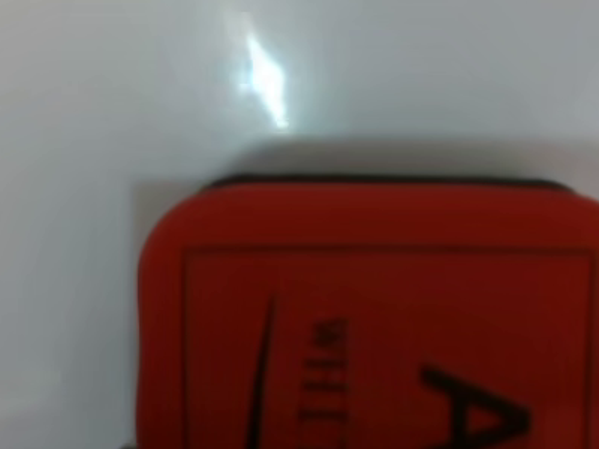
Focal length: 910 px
- sensor-to-surface at (255, 303) distance: 90 mm.
- camera-to-surface at (346, 115) distance: 105 mm.
- depth reading for the surface at (345, 240): 89 mm.
